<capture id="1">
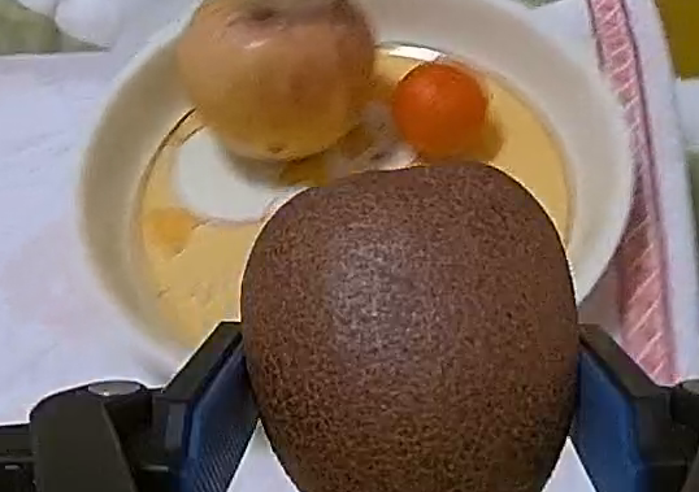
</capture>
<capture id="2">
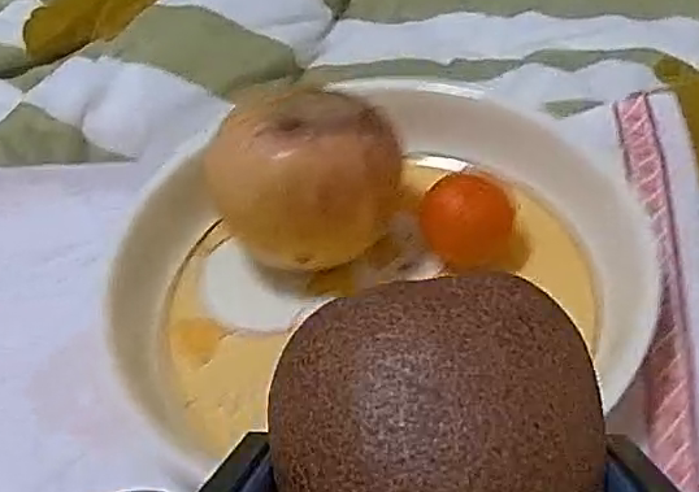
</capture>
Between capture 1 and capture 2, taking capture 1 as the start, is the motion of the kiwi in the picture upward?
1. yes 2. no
2
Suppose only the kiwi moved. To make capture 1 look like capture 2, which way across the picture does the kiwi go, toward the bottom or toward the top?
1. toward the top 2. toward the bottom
2
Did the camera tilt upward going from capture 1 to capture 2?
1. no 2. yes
2
